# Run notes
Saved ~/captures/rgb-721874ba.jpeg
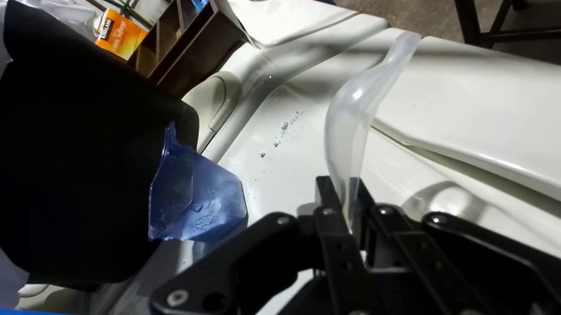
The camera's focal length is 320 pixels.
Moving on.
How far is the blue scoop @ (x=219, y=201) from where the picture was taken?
roughly 28.7 cm

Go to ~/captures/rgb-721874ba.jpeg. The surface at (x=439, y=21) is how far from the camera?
roughly 148.7 cm

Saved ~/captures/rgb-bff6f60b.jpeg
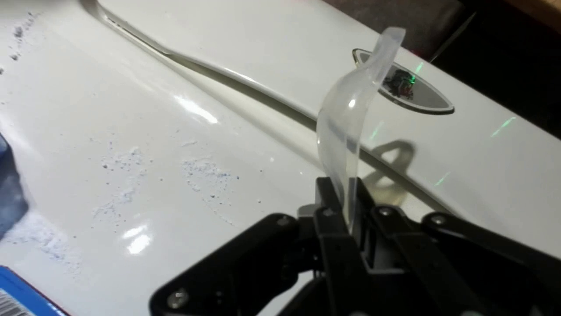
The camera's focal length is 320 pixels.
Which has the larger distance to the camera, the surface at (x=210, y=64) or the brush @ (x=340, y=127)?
the surface at (x=210, y=64)

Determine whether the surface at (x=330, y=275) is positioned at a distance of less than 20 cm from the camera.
yes

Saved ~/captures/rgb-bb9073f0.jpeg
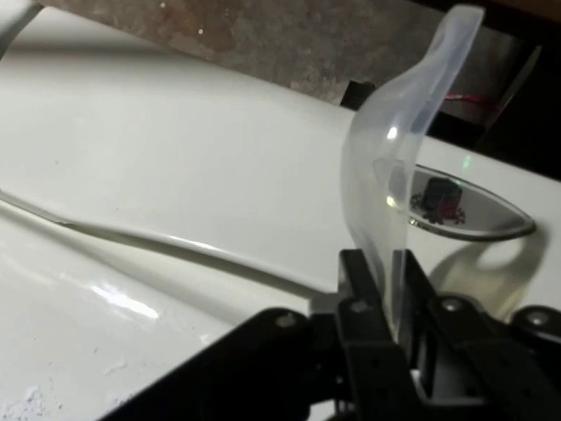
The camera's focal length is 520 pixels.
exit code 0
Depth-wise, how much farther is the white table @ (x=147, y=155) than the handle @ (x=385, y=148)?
roughly 11.6 cm

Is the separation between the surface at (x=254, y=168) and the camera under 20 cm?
no

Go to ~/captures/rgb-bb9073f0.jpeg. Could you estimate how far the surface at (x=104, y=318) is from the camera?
roughly 24.3 cm

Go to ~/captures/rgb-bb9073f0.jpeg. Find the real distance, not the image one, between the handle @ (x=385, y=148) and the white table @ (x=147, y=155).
roughly 15.7 cm

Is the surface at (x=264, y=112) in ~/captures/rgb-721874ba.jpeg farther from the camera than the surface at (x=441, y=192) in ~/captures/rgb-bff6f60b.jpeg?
yes

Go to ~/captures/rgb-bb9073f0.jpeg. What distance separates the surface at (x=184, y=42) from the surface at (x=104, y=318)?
roughly 111.8 cm

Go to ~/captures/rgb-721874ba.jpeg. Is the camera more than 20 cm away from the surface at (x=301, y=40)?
yes

